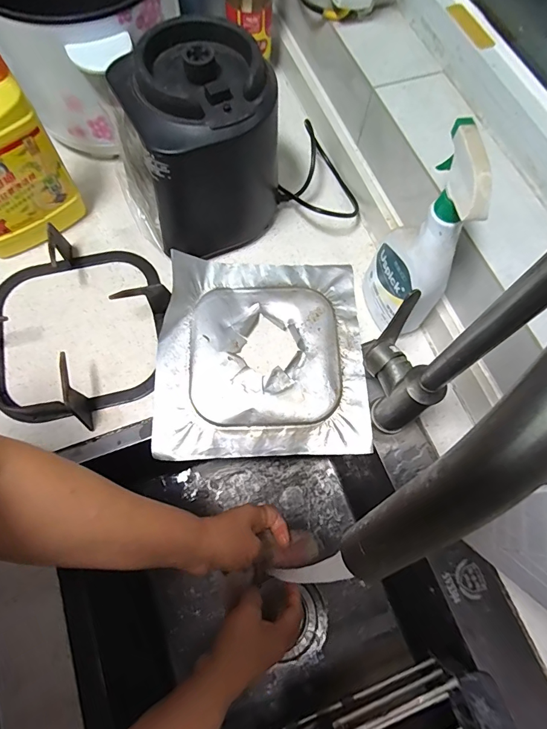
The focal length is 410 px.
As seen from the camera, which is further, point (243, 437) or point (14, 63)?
point (14, 63)

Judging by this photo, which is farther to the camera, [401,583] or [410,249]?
[401,583]

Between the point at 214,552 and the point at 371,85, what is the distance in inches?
22.71

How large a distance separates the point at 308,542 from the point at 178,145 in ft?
1.528

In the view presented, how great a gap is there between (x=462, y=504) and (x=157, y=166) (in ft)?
1.378

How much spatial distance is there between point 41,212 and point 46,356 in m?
0.190

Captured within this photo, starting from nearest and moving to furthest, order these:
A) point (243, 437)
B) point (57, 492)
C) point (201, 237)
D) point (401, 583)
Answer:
1. point (57, 492)
2. point (243, 437)
3. point (201, 237)
4. point (401, 583)

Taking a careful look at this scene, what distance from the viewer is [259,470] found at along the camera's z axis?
0.671m

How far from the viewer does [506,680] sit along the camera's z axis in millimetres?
423

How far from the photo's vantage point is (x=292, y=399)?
50.0 centimetres

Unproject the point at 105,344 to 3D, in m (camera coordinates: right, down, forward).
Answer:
(-0.215, -0.026, 0.519)

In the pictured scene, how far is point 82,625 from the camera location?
1.376ft

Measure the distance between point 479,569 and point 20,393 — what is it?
57.7cm

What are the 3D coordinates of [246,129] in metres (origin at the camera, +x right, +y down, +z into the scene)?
(-0.028, -0.241, 0.416)

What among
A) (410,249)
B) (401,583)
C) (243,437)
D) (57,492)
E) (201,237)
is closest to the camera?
(57,492)

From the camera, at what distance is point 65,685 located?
0.402 m

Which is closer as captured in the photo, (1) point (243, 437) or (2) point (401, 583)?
(1) point (243, 437)

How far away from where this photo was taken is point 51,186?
514 mm

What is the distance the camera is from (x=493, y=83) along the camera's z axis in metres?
0.470

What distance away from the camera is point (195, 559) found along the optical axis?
1.304 feet

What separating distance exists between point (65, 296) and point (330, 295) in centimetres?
35.9

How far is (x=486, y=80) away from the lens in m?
0.477

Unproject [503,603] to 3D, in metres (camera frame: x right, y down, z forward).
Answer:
(0.253, 0.263, 0.446)
